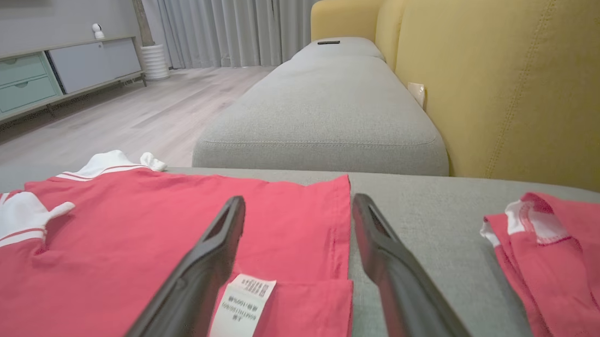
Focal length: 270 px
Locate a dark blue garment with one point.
no dark blue garment in view
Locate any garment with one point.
(163, 225)
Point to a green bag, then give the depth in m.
no green bag in this image
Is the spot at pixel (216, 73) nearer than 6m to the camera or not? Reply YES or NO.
YES
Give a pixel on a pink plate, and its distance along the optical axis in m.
pink plate not visible
